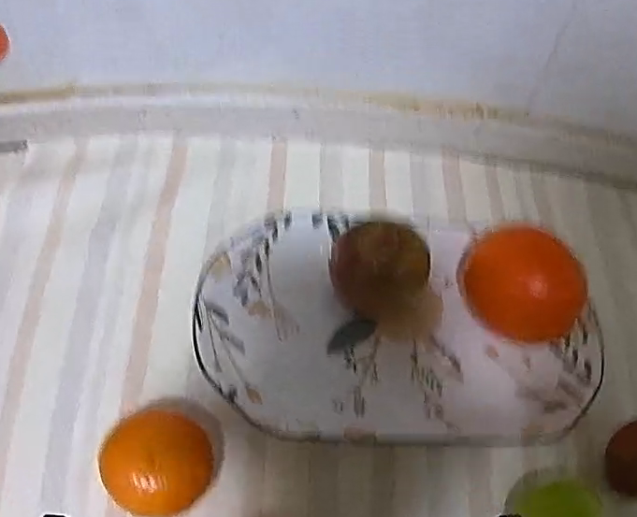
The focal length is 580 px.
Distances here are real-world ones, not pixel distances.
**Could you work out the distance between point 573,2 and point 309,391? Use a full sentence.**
A straight line from point 573,2 to point 309,391 would be 33.2 cm long.

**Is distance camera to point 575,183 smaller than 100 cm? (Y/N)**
Y

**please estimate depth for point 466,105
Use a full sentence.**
Seen from the camera, point 466,105 lies at a depth of 45.4 cm.

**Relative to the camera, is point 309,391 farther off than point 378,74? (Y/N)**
N

